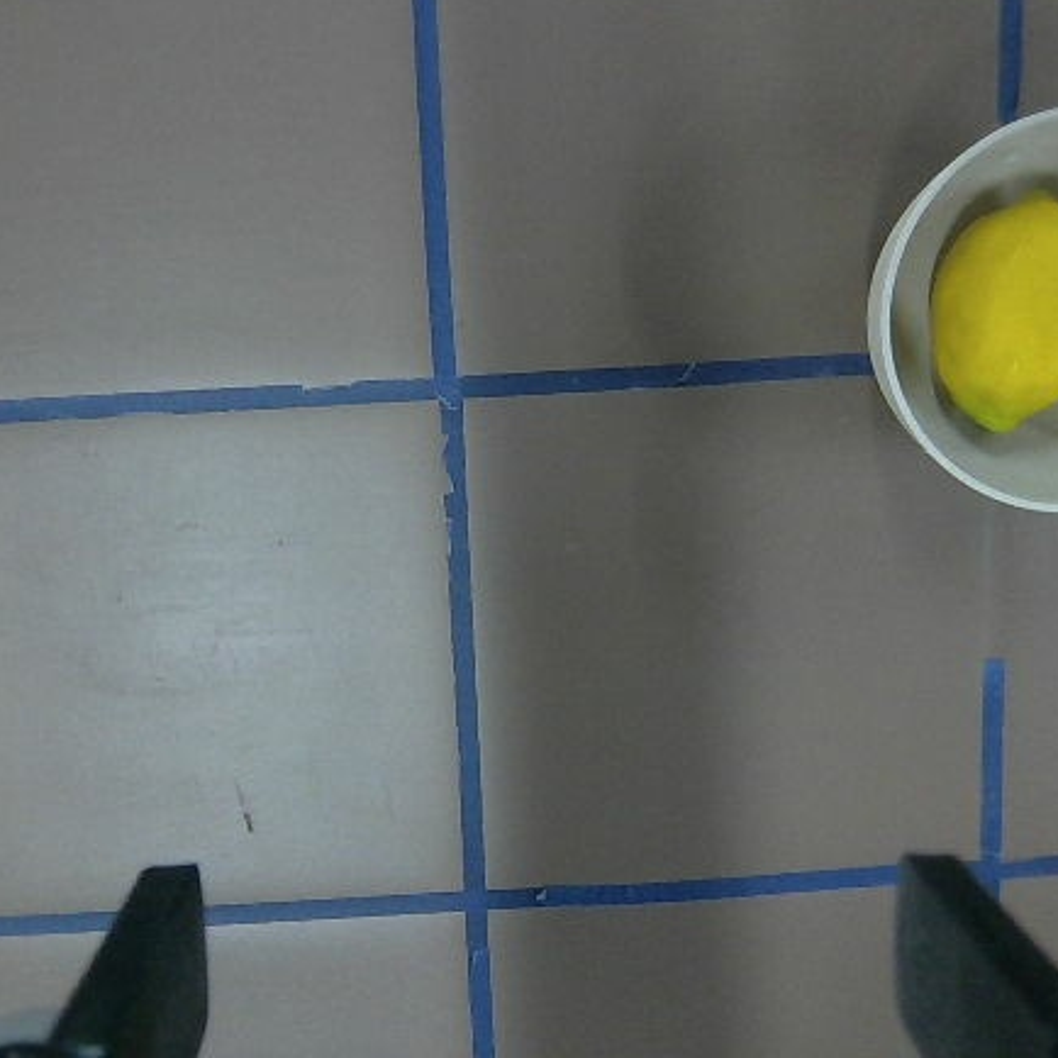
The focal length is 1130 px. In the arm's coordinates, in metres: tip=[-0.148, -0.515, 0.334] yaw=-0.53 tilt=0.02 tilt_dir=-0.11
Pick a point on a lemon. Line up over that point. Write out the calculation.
Lemon: pixel (1025, 296)
Spot straight below the gripper: (474, 528)
Gap right in the image ≈ 0.208 m
Gap up in the image ≈ 0.092 m
Image right, in the arm's axes = (cos(yaw), sin(yaw)) = (cos(-0.53), sin(-0.53)) = (0.863, -0.506)
Image up, in the arm's axes = (-sin(yaw), cos(yaw)) = (0.506, 0.863)
Move = gap right × image right + gap up × image up = 0.208 × (0.863, -0.506) + 0.092 × (0.506, 0.863) = (0.226, -0.026) m
New position = tip + move = (-0.148, -0.515) + (0.226, -0.026) = (0.078, -0.541) m
Distance to move = √(0.226² + (-0.026)²) = 0.227 m
Lined up to begin with (within 0.02 m)? 0.227 ≥ 0.02, so no
